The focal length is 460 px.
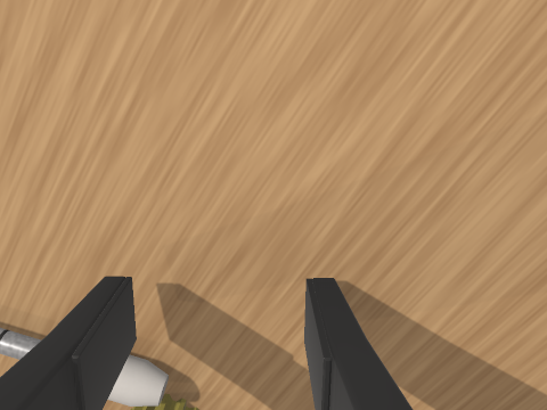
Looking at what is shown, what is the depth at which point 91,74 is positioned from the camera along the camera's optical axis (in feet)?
0.328

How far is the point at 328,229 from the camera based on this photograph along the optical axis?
10.9 centimetres

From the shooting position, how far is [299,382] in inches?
5.04

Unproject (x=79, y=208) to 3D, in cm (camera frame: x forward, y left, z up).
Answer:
(11.4, 4.8, -0.1)

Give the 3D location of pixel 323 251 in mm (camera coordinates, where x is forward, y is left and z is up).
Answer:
(111, -12, -11)

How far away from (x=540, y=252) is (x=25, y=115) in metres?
0.121

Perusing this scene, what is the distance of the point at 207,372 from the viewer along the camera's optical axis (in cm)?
13.0

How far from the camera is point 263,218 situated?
0.359 feet

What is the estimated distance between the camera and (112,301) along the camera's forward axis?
9.6cm

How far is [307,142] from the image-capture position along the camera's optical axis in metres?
0.101

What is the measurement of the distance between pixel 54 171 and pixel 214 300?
51mm

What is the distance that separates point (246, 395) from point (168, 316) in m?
0.033

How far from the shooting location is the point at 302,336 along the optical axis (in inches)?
4.79

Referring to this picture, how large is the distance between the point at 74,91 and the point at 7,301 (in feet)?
0.216
